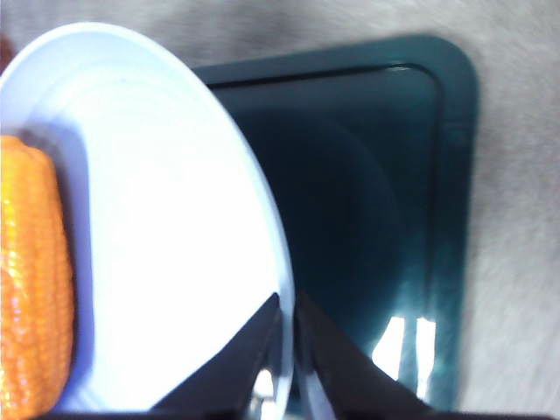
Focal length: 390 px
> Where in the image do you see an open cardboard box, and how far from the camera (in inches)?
no open cardboard box visible
> Which is nearer to the camera, would you say: the surface at [470, 325] or the surface at [64, 320]?
surface at [470, 325]
